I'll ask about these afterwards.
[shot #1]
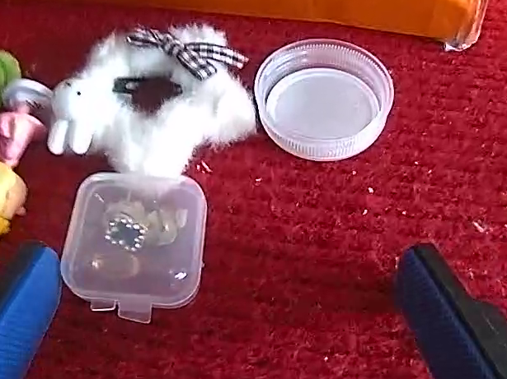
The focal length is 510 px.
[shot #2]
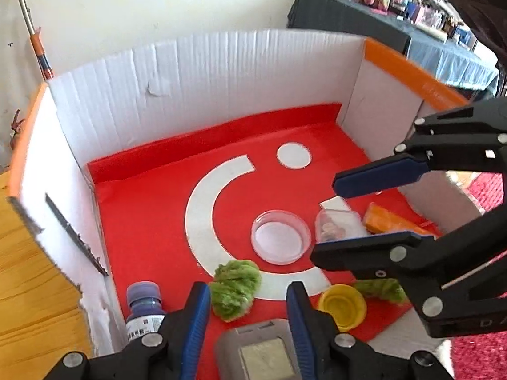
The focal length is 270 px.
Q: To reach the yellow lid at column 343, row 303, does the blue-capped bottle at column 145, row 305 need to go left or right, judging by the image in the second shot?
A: Right
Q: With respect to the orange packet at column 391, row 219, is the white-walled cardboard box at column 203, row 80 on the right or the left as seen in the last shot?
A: Left
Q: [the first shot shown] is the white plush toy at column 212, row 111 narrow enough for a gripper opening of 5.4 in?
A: Yes
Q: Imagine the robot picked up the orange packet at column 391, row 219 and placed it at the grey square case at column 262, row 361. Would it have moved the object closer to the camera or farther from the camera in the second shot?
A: Closer
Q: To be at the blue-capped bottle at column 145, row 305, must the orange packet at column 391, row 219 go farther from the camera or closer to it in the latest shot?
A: Closer
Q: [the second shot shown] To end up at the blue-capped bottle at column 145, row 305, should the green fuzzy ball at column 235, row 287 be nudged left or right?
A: Left
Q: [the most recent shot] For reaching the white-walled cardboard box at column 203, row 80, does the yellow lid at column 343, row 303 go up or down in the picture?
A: Up
